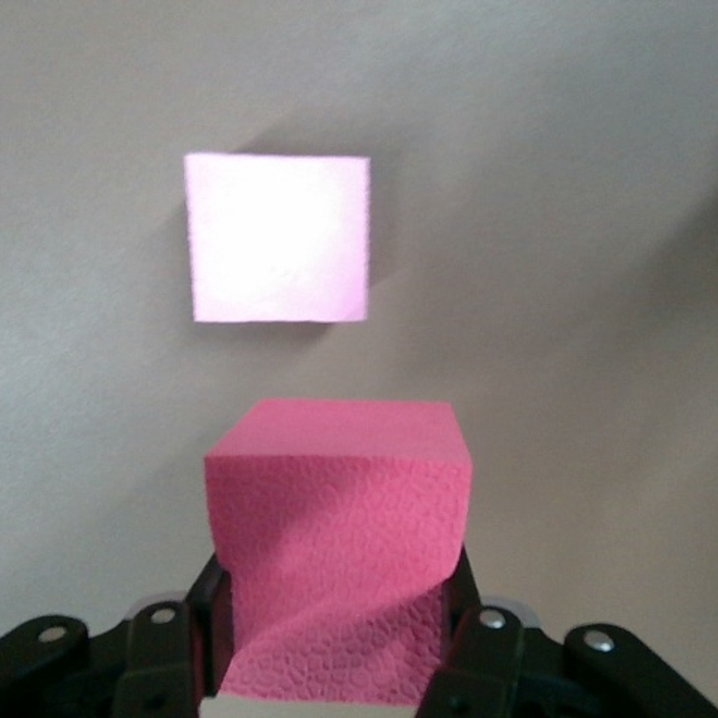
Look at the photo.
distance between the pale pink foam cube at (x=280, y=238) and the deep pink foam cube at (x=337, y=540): 12.1 centimetres
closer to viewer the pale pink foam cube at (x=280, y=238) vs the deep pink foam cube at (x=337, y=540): the deep pink foam cube
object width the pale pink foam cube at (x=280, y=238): 6.4 centimetres
